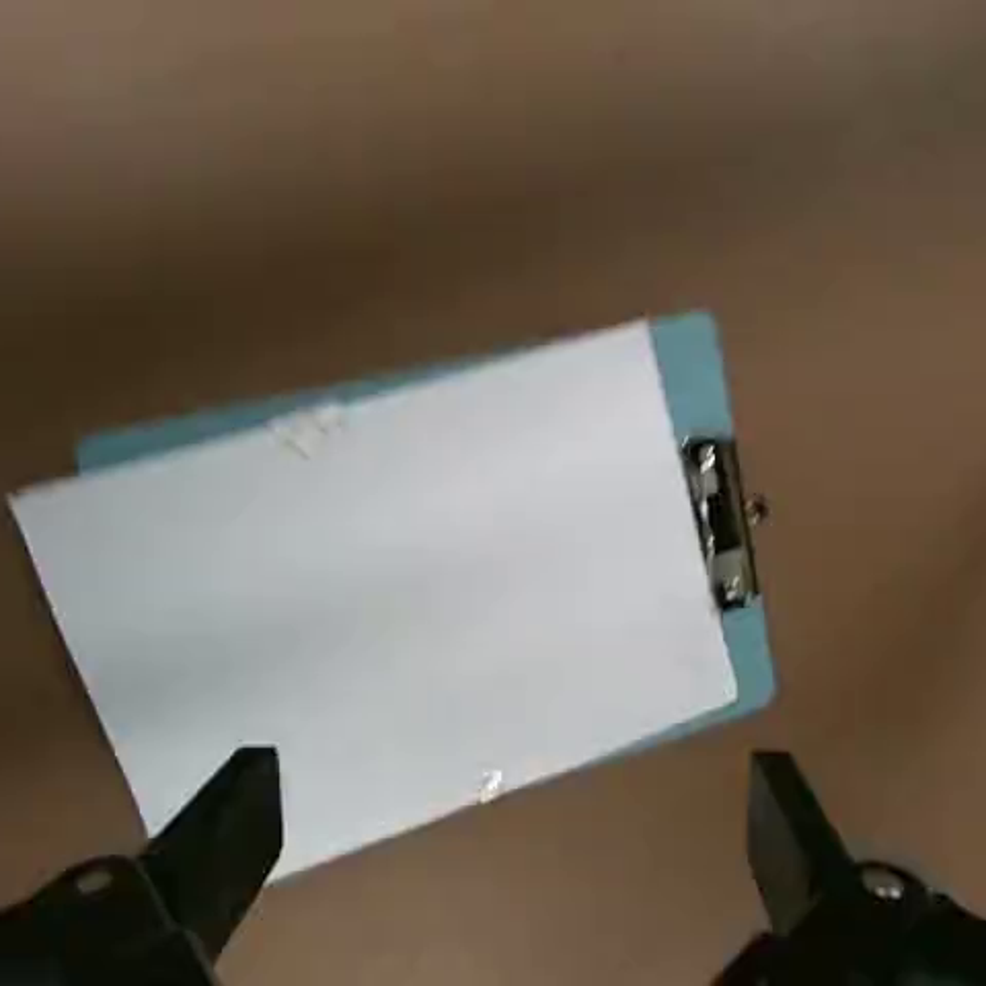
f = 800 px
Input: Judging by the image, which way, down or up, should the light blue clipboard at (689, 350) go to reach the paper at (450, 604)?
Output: down
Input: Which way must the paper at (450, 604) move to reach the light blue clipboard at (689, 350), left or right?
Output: right
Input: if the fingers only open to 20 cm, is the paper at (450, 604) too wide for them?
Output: yes
